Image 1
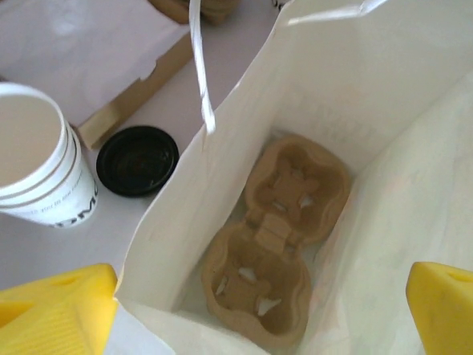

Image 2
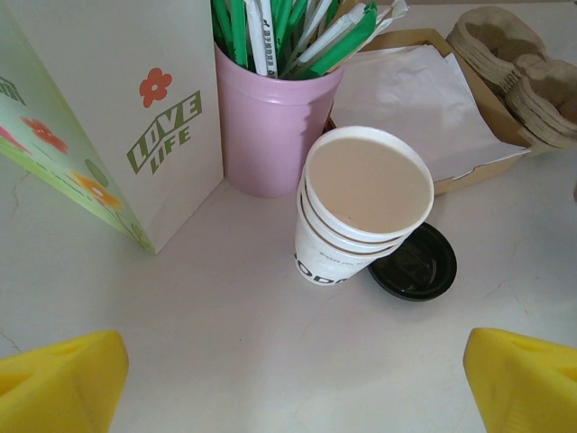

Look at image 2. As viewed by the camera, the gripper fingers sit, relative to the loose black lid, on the left.
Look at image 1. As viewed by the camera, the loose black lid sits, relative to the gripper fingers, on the left.
